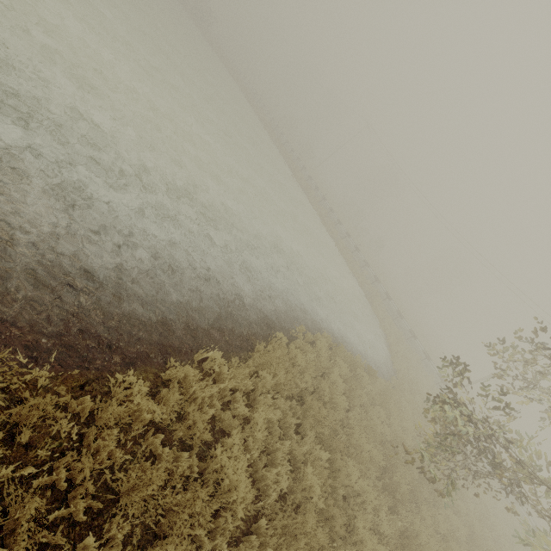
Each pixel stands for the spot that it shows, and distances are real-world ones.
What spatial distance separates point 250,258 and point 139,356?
6.04 m

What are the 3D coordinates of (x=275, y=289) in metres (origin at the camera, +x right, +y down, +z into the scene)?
(-0.02, 0.52, 10.04)

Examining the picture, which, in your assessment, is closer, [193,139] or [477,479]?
[477,479]

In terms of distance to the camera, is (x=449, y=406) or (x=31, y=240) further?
(x=449, y=406)

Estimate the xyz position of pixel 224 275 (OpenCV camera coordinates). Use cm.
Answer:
(-148, -1, 794)

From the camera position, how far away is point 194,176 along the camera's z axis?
10.7 m

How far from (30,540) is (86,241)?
13.5ft

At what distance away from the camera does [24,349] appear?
3.34 metres

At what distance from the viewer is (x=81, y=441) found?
10.6 feet

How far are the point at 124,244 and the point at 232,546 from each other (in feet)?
17.7

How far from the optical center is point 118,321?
4516 mm

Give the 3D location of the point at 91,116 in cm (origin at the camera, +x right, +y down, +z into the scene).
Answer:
(-516, -445, 773)

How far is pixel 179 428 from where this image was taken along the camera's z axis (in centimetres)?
411

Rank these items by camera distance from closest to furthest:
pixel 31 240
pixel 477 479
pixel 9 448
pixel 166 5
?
pixel 9 448 → pixel 31 240 → pixel 477 479 → pixel 166 5

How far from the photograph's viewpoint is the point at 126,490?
3.20 meters

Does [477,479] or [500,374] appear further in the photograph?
[500,374]

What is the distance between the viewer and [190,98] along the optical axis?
17.8 metres

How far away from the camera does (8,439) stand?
2.80 meters

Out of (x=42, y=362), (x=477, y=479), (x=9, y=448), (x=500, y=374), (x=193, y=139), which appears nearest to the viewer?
(x=9, y=448)

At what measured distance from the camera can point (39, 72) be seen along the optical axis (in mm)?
7086

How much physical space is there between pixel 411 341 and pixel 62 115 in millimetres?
27891
